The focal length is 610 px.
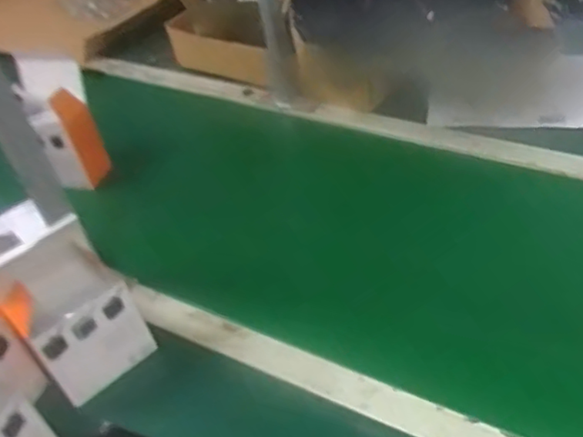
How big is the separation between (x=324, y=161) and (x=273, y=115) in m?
0.114

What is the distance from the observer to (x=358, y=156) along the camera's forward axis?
3.276 feet

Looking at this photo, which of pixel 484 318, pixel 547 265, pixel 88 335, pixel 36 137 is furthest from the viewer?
pixel 484 318

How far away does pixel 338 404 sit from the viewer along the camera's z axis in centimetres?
58.1

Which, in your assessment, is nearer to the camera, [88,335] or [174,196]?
[88,335]

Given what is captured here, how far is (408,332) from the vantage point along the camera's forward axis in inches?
40.65

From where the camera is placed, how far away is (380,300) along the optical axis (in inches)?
41.24

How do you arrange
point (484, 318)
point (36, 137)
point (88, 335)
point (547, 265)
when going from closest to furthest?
1. point (88, 335)
2. point (36, 137)
3. point (547, 265)
4. point (484, 318)

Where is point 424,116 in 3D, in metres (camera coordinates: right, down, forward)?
(0.199, -0.153, 0.905)

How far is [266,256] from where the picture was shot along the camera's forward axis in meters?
1.061

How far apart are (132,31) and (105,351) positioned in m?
0.736

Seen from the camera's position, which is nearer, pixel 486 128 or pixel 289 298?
pixel 486 128

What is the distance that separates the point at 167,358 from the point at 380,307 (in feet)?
1.628

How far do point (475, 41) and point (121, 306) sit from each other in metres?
0.639

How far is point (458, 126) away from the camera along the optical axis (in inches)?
34.74

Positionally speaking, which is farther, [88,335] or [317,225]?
[317,225]

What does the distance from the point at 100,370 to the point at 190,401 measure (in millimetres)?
94

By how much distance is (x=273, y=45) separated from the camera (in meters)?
0.996

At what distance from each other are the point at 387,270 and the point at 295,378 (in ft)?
1.590

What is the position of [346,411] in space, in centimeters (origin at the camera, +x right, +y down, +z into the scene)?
(5.2, 18.3, 57.7)

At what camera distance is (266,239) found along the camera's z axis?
1.053m

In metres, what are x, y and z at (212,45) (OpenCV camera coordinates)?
(-0.131, -0.288, 1.041)

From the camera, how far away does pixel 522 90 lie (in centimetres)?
89.5
